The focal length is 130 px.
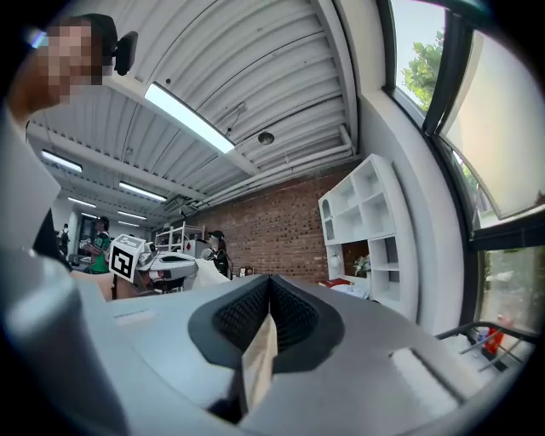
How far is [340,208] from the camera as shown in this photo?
1.471m

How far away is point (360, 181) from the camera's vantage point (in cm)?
111.8

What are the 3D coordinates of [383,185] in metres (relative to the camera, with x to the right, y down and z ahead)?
(0.861, -0.202, 0.792)

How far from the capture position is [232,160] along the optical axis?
81.30 inches

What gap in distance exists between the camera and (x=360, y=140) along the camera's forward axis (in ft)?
5.276

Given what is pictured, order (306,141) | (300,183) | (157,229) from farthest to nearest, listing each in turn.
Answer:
(157,229) > (300,183) > (306,141)

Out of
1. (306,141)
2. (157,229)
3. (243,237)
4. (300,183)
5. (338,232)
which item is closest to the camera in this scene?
(338,232)

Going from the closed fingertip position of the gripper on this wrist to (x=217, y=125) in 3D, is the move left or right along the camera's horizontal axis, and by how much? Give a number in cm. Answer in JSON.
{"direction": "left", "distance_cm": 76.0}

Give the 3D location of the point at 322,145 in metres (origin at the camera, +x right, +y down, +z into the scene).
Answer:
(0.899, -1.173, 2.037)

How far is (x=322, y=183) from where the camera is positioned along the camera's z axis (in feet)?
6.856

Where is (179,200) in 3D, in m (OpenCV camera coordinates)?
(-2.728, -0.325, 3.326)

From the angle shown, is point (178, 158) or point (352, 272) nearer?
point (352, 272)

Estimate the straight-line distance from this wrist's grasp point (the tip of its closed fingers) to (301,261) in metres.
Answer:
2.052

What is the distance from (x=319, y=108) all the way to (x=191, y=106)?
1.673m

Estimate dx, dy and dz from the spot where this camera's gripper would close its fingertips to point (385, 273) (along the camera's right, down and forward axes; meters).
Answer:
(1.013, 0.498, 0.741)

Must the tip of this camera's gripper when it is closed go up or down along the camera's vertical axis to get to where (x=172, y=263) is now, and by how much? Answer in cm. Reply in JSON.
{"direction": "down", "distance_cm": 5.2}

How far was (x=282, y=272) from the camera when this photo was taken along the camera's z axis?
6.750 ft

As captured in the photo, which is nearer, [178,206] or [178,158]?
[178,158]

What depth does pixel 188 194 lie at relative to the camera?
121.96 inches

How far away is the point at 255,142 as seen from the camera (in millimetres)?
1961

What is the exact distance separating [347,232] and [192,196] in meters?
3.622

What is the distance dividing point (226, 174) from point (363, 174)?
2.535m

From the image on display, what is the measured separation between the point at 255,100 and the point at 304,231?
2.005m

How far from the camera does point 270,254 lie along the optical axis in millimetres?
2252

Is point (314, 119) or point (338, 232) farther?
point (314, 119)

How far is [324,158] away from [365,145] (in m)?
0.636

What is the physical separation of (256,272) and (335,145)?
278.8 cm
